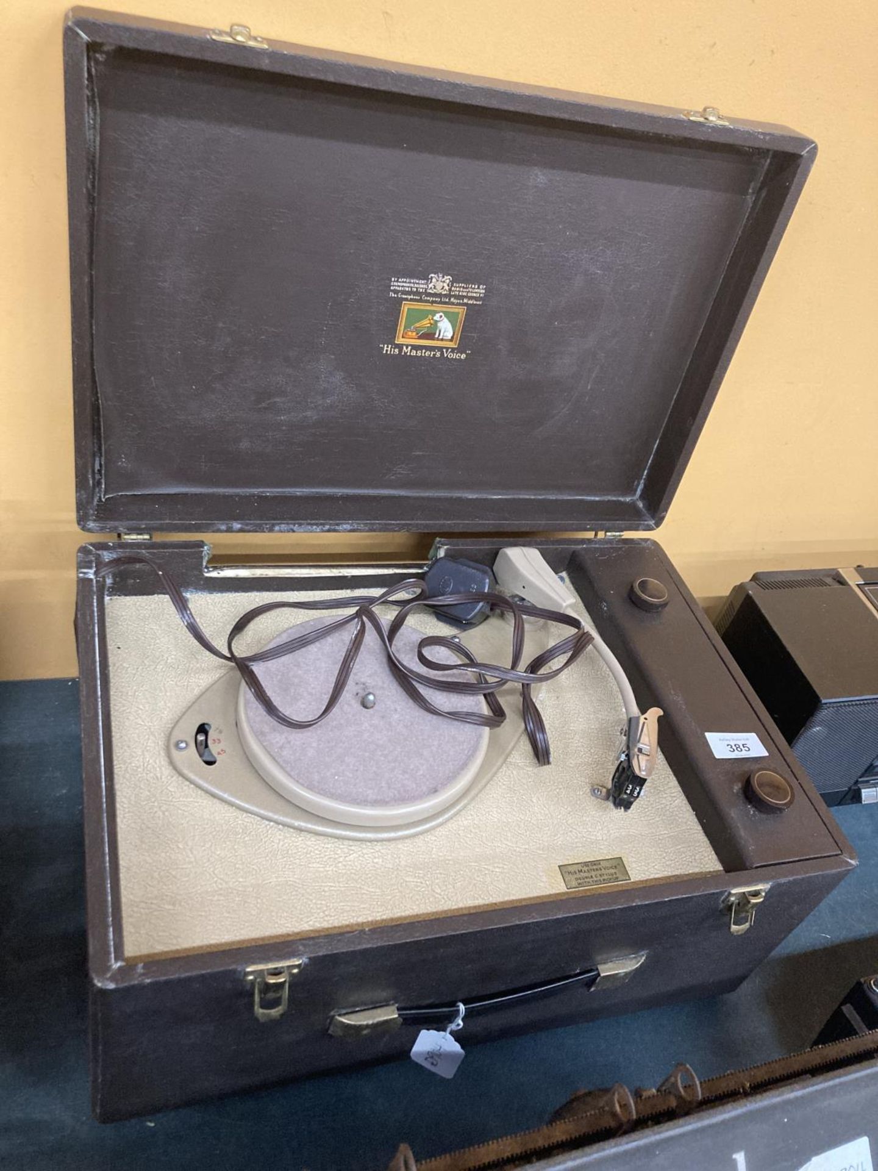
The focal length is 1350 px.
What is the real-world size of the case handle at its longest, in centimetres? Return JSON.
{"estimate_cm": 18.8}

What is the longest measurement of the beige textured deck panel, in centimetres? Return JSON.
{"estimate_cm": 34.4}

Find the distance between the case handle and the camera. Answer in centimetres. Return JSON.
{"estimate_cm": 79.4}

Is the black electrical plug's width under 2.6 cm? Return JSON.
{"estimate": false}

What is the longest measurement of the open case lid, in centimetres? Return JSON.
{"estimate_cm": 40.4}

